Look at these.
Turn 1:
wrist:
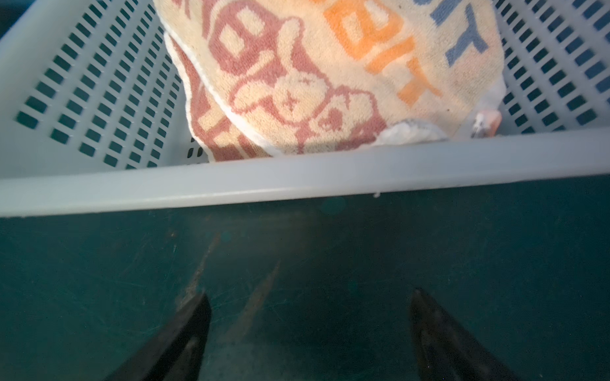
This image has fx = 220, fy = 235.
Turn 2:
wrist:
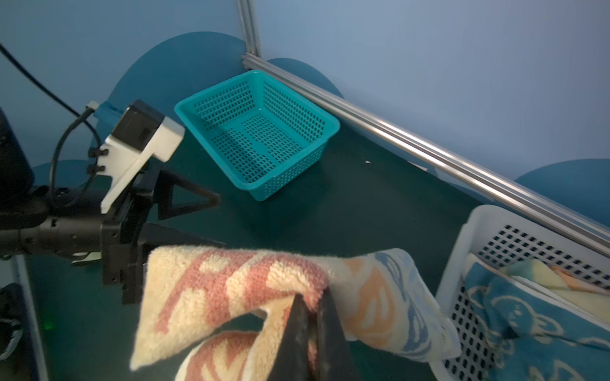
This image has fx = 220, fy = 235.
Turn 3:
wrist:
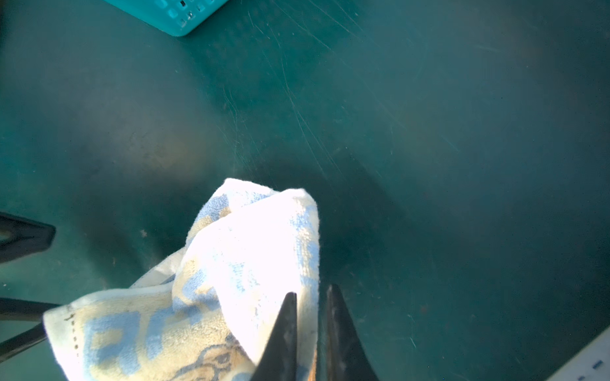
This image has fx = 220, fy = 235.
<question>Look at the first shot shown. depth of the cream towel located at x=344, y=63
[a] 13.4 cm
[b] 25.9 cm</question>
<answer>a</answer>
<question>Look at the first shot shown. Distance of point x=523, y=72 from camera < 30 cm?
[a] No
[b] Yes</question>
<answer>b</answer>
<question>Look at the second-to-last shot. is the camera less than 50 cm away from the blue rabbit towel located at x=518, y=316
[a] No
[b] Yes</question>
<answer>b</answer>
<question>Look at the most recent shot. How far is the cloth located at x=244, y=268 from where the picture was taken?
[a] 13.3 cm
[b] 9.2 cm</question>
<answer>a</answer>
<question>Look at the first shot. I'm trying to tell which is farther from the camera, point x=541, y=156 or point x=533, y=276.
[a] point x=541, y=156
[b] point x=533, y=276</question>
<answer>b</answer>
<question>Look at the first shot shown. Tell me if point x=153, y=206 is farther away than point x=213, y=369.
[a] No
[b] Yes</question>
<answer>a</answer>
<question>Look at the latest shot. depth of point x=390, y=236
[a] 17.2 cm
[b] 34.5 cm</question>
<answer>a</answer>
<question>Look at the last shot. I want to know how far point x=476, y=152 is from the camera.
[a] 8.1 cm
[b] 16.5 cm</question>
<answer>b</answer>
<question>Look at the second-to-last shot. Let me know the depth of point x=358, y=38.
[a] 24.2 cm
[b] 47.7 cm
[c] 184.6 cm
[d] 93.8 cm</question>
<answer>b</answer>
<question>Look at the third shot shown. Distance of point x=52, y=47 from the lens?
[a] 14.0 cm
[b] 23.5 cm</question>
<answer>b</answer>
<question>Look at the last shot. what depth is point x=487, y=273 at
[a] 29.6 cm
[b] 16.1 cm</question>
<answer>b</answer>
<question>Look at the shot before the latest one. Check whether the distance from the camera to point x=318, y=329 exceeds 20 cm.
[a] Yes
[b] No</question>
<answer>b</answer>
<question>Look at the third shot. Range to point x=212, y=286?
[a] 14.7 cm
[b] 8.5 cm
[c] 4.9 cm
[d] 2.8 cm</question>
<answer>a</answer>
